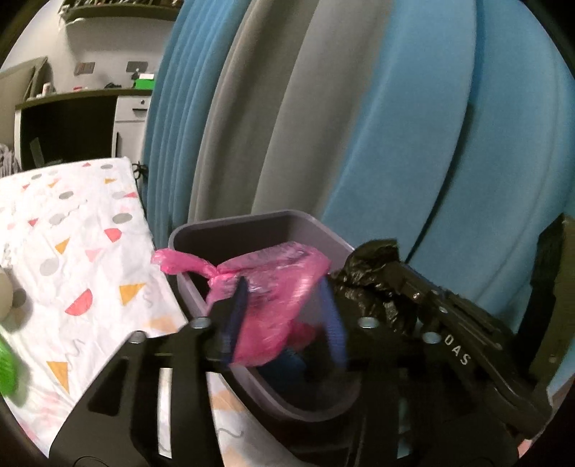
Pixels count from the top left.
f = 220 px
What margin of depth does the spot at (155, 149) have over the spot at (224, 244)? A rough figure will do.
50 cm more distance.

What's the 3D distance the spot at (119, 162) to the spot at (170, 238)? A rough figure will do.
About 36 cm.

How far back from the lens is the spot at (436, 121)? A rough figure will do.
19 cm or so.

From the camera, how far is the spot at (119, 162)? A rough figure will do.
Roughly 38 cm from the viewpoint.

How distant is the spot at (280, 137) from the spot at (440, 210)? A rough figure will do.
Around 24 cm.

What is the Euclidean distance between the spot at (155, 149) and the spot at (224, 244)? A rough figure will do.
I'd say 78 cm.

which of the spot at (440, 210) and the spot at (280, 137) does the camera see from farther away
The more distant is the spot at (280, 137).

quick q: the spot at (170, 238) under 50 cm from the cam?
Yep

